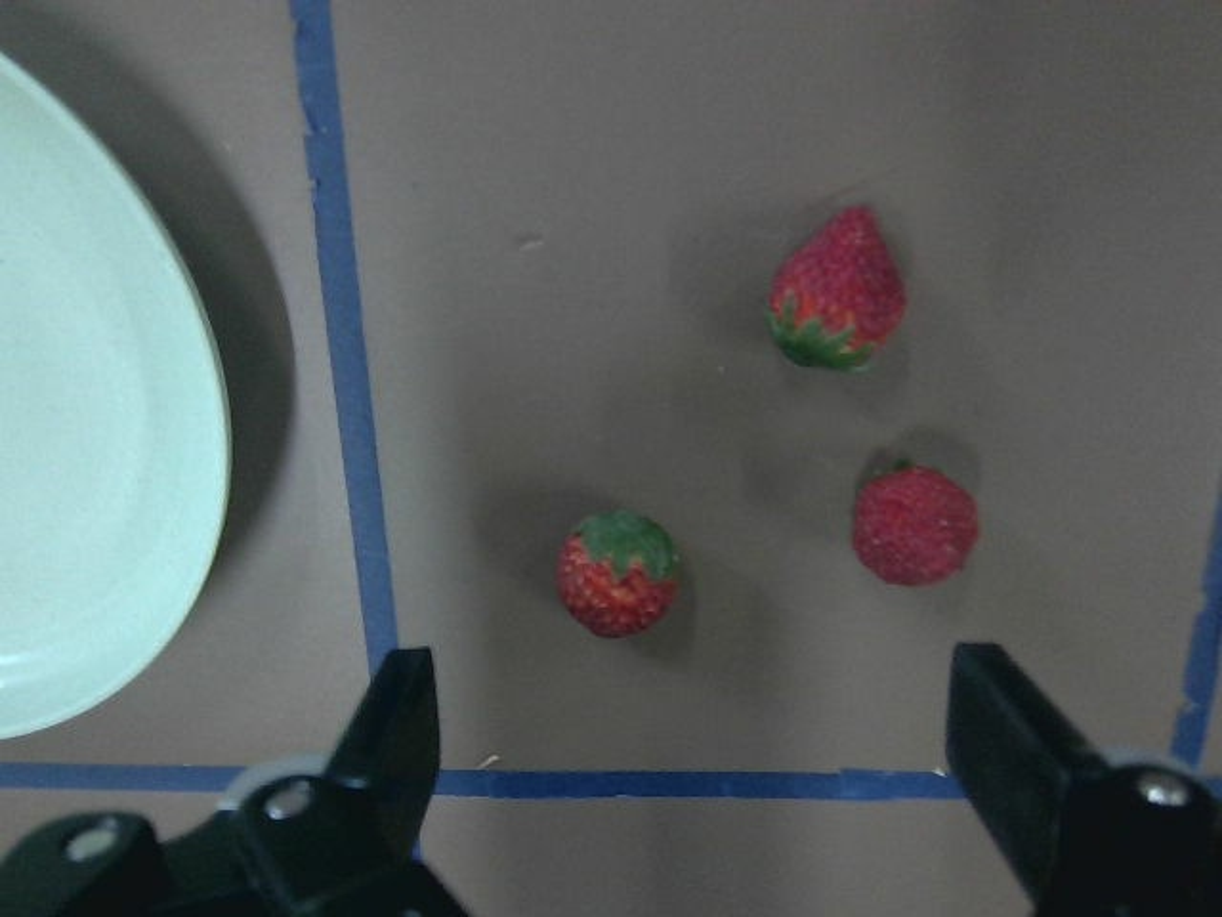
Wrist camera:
<question>Which way should the wrist camera pan, left or right, to push the plate at <111, 383> out of the image soonest?</question>
<answer>right</answer>
<question>To move the plate at <111, 383> away from the middle of the image, do I slide it left or right?</question>
<answer>left</answer>
<question>Would the small red strawberry at <837, 297> have to move leftward in the picture to reach its centre?</question>
<answer>yes</answer>
